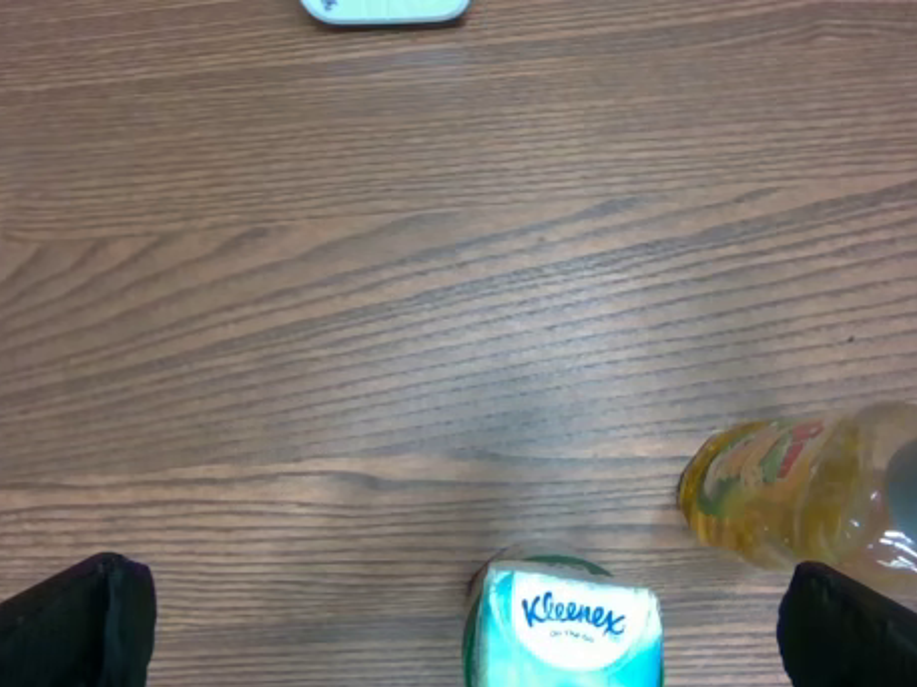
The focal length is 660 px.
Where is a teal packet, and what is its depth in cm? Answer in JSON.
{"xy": [564, 625], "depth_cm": 18.6}
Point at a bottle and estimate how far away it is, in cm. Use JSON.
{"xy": [871, 491], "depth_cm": 16.4}
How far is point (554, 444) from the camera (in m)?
0.306
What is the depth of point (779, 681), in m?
0.284
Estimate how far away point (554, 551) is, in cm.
29.7
